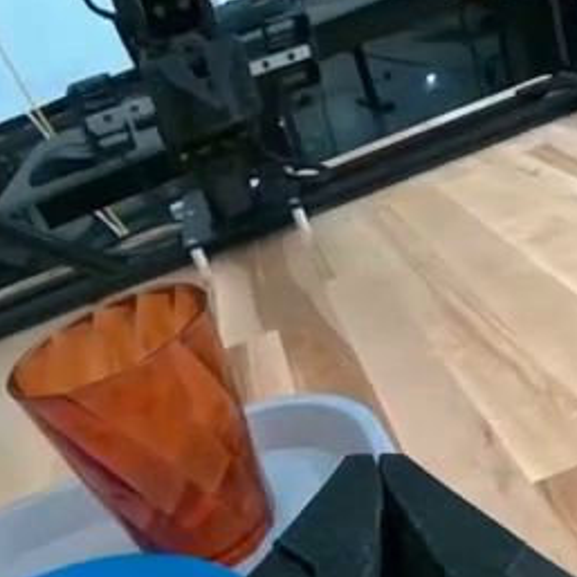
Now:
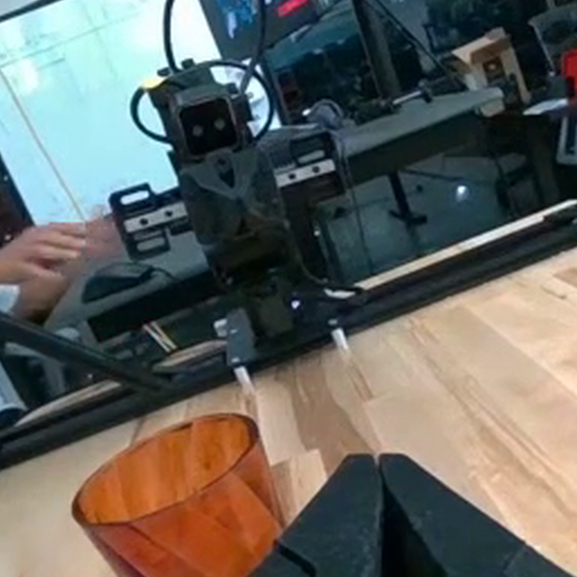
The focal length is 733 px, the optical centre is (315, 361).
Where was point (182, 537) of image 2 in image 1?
[127, 411]
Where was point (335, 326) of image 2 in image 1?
[296, 206]
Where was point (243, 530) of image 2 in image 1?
[193, 403]
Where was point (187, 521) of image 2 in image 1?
[130, 394]
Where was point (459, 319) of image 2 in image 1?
[425, 198]
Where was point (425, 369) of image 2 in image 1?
[389, 248]
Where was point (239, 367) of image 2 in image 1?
[195, 248]
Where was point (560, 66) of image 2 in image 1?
out of view
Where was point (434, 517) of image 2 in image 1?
on the gripper
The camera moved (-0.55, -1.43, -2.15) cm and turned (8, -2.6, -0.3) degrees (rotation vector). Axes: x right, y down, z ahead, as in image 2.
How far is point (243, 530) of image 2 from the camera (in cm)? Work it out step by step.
Match in image 1: (193, 403)
Lens distortion: small
With the camera's turn undone = (193, 403) rotated by (-8, 2.6, 0.3) degrees = (225, 506)
Shift in y = 506 - 530 = -24 px
Pixels from centre = 506 - 361 = 145 px
Depth = (focal length · move down - pixels from centre · move ahead) / shift = (733 · (-1.43) - 145 · (-2.15)) / (-24) = (-1048.19 - (-311.75)) / (-24) = -736.44 / (-24) = 30.7 cm
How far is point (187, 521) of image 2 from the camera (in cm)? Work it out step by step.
Match in image 1: (130, 394)
Lens distortion: small
With the camera's turn undone = (130, 394) rotated by (-8, 2.6, 0.3) degrees = (162, 496)
Shift in x = 162 - 187 = -25 px
Pixels from centre = 162 - 315 = -153 px
Depth = (focal length · move right - pixels from centre · move ahead) / shift = (733 · (-0.55) - (-153) · (-2.15)) / (-25) = (-403.15 - 328.95) / (-25) = -732.1 / (-25) = 29.3 cm
